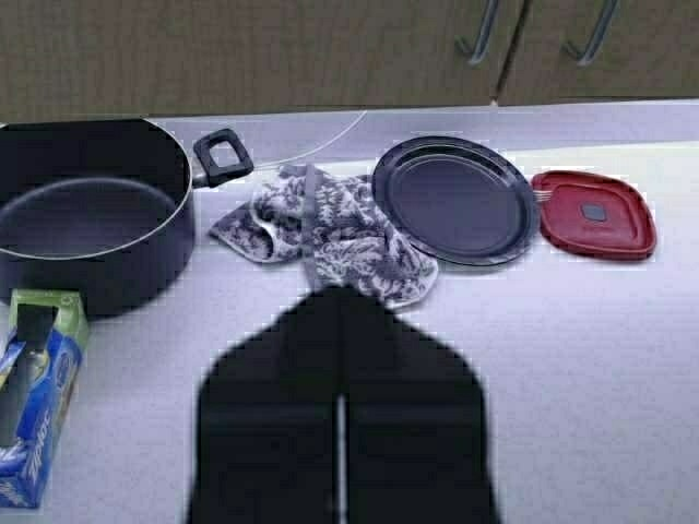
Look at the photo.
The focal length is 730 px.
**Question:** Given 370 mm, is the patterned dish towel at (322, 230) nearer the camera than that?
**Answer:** no

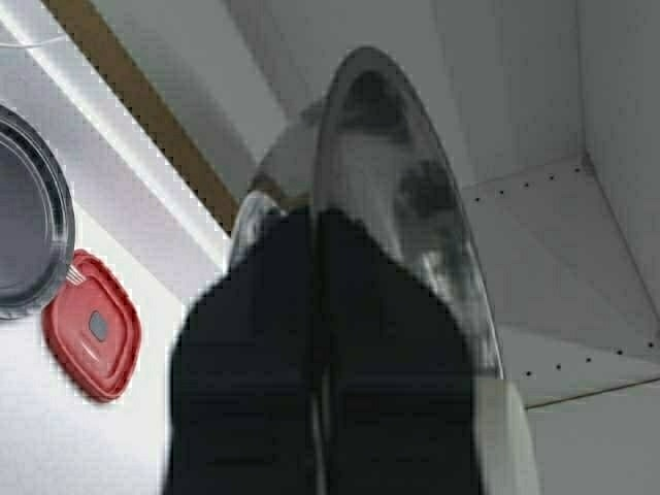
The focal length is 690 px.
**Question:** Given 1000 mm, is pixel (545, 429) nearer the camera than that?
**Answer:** yes

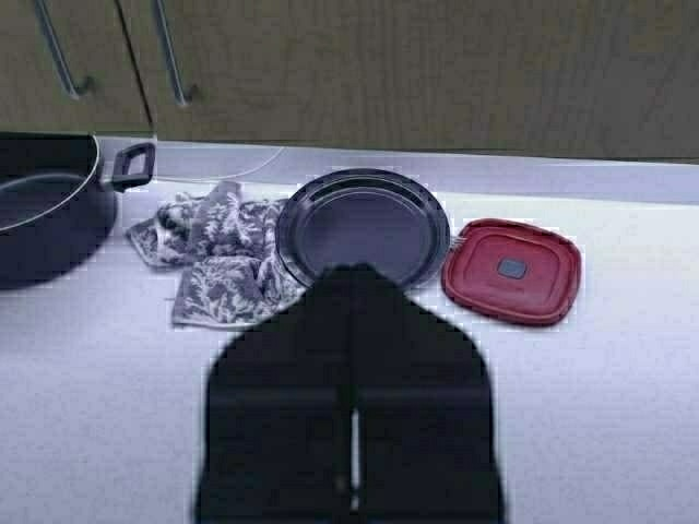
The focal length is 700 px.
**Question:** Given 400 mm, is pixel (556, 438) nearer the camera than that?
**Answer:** no

